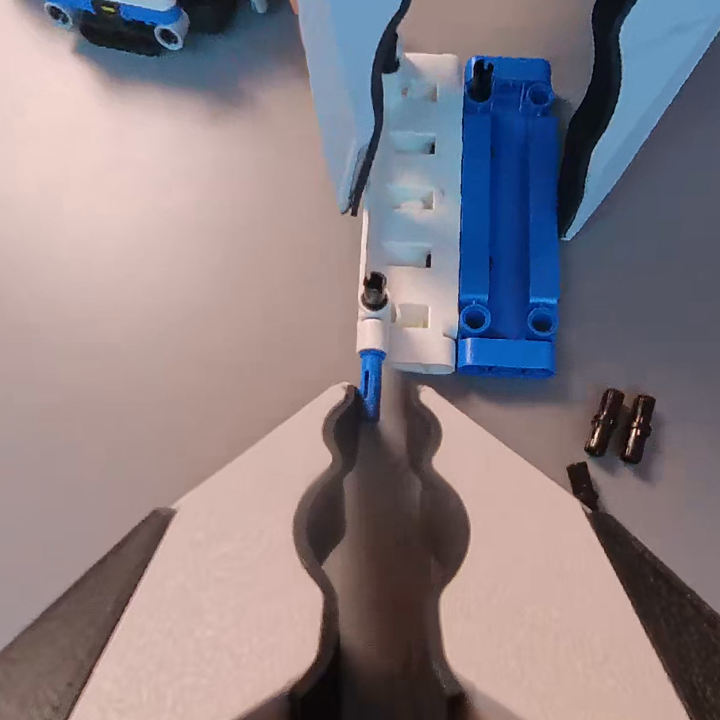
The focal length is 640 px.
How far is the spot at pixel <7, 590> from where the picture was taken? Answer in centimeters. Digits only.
14.3
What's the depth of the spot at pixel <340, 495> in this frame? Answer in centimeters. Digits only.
10.4
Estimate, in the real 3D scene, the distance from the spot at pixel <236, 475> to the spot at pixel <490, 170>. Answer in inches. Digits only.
4.4
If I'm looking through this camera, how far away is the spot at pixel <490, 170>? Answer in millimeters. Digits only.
173
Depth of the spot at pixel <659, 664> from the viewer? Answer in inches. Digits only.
2.6
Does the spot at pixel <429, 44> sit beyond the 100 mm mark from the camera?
yes
